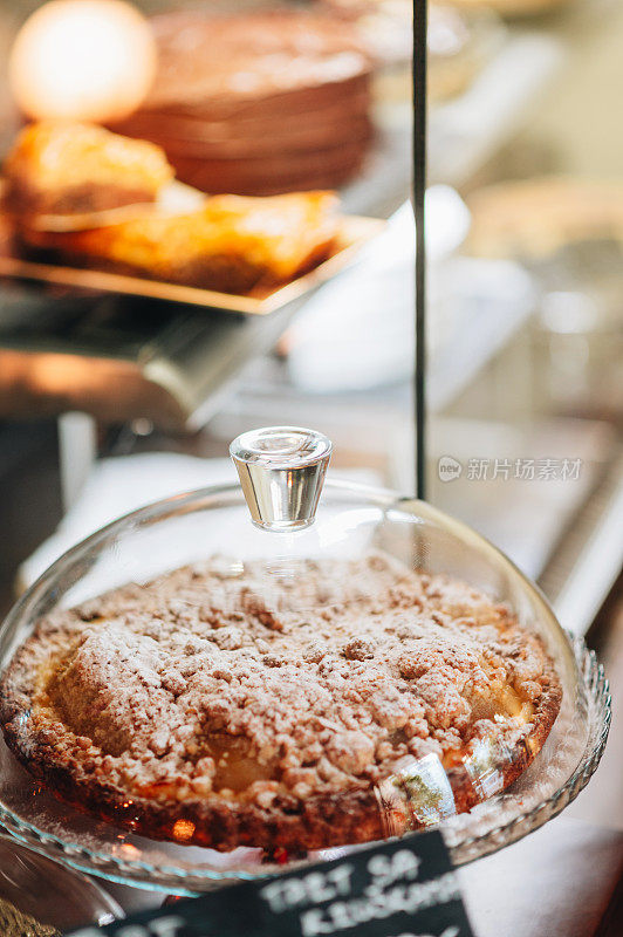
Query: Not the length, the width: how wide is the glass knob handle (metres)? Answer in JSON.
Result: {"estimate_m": 0.045}
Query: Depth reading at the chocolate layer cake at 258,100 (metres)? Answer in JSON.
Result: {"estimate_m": 1.192}
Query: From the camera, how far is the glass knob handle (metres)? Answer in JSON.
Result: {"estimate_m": 0.715}
